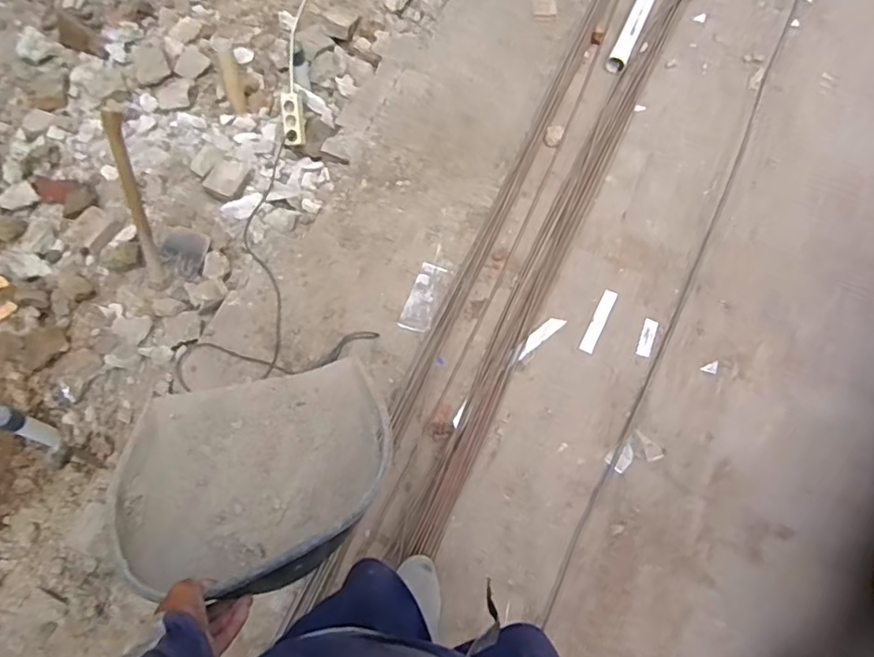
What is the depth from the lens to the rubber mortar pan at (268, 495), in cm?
84.5
